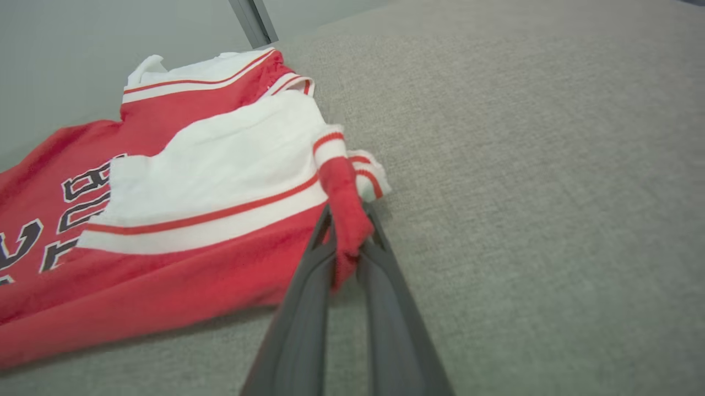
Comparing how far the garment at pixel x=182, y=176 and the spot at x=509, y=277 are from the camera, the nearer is the spot at x=509, y=277.
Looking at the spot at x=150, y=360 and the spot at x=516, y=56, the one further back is the spot at x=516, y=56.
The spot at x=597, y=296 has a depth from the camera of eight centimetres.
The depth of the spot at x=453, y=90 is sixteen centimetres.
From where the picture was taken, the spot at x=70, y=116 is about sixty-five centimetres away.
